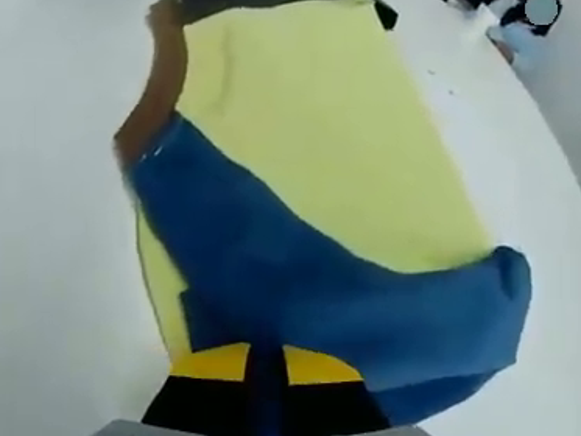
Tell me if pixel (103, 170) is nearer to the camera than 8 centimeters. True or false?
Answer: False
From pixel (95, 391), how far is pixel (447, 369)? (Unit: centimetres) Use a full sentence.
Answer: In the real scene, pixel (95, 391) and pixel (447, 369) are separated by 15.5 centimeters, point to point.
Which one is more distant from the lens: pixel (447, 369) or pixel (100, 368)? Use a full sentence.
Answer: In terms of distance to the camera, between pixel (447, 369) and pixel (100, 368) the larger belongs to pixel (447, 369).
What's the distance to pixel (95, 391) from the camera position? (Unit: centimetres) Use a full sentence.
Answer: Along the camera's viewing axis, pixel (95, 391) is 9.4 centimeters out.
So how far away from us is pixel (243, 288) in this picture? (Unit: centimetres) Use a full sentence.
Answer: The distance between the lens and pixel (243, 288) is 12.7 centimeters.
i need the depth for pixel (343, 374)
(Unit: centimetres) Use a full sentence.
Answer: The depth of pixel (343, 374) is 9.1 centimeters.
